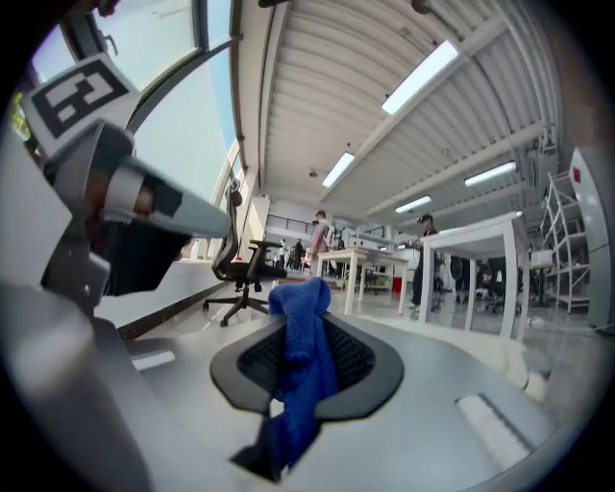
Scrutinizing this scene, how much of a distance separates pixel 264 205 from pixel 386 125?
2.658 meters

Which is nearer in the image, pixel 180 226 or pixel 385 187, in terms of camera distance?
pixel 180 226

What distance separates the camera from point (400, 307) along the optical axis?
1635 mm

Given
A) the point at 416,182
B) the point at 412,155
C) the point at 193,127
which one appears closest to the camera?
the point at 193,127

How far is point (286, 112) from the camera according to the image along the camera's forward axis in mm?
1881

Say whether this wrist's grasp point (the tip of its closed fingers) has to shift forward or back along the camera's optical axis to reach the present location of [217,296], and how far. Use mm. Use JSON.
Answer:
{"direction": "forward", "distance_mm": 1320}

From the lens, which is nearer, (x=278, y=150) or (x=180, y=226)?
(x=180, y=226)

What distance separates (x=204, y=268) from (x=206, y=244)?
698mm

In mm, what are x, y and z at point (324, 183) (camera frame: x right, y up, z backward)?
(321, 1364, -3196)

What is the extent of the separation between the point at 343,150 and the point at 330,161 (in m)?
0.456

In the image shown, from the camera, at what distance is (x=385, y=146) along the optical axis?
2.255 m

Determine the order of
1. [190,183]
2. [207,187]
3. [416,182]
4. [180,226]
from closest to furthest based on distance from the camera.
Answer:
[180,226], [190,183], [207,187], [416,182]

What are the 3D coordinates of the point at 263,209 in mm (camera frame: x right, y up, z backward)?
(-986, 703, -2946)

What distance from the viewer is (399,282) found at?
14.047 ft

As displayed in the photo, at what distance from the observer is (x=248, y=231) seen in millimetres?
2778

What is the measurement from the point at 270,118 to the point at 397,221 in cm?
498.8

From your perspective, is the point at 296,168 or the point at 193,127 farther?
the point at 296,168

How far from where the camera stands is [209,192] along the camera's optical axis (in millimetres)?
1698

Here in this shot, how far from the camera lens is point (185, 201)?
0.077 m

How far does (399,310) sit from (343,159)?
101.22 inches

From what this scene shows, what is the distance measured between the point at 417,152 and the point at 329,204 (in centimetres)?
300.7

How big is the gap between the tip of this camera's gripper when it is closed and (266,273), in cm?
96.6

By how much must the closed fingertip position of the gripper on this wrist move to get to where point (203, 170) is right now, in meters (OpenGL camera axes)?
(-1.246, 0.891, -1.261)

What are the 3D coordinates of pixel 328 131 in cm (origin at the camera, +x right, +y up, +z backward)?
(31.3, 195.7, -218.1)

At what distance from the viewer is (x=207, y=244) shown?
1.774 metres

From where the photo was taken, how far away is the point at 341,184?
3786 mm

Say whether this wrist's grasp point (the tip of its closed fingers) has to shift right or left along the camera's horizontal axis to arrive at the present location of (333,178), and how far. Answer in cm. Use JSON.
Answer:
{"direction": "right", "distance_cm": 51.7}
